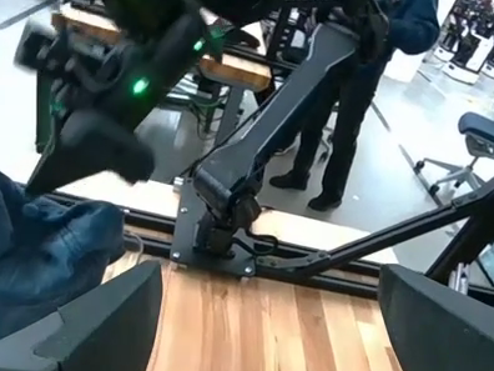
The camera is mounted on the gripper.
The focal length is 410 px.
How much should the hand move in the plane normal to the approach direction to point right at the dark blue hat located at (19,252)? left: 22.0 cm; down: 10.8 cm
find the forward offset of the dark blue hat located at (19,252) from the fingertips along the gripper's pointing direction 24.5 cm
